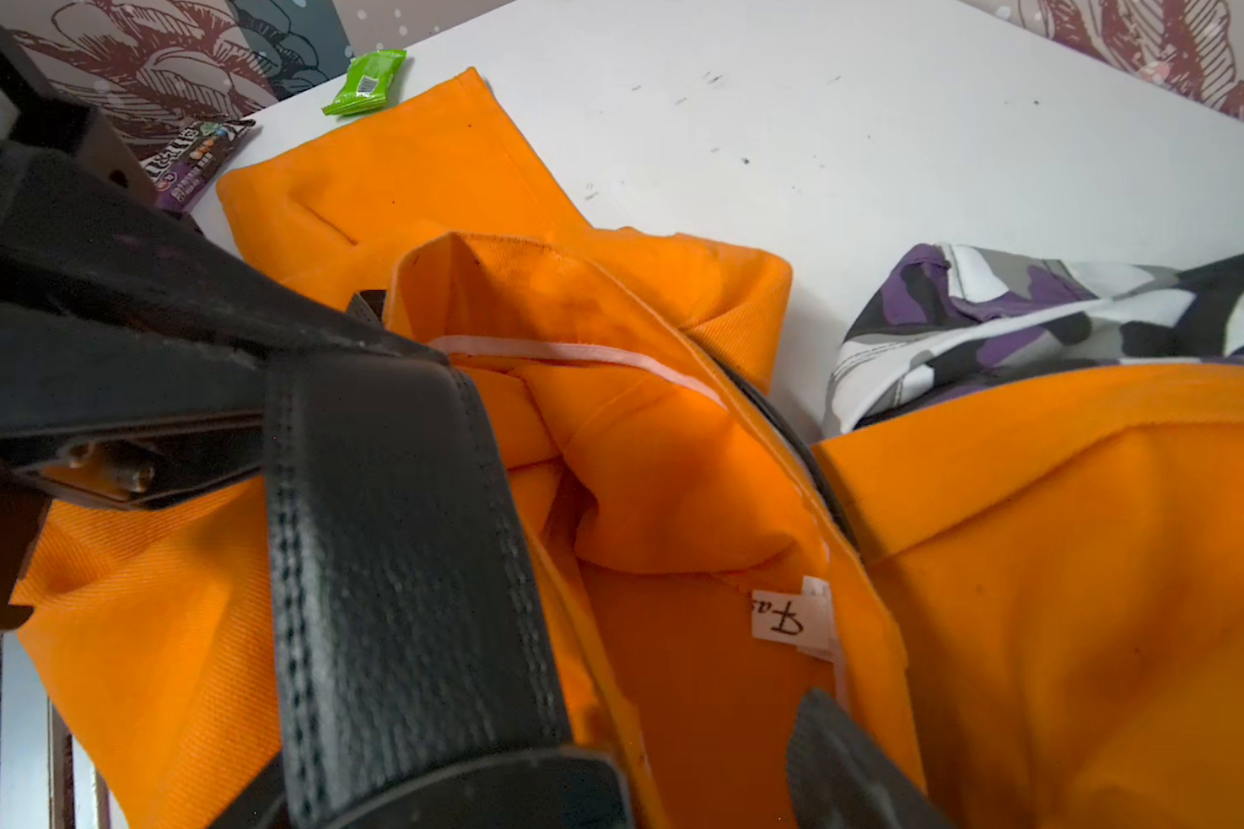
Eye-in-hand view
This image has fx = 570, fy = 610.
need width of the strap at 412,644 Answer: 33 mm.
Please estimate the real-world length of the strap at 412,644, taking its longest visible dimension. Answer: 63 mm.
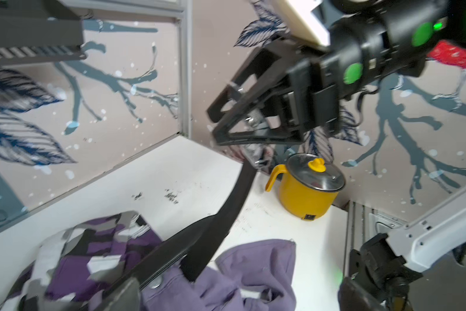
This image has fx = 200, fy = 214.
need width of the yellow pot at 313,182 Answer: 179 mm.
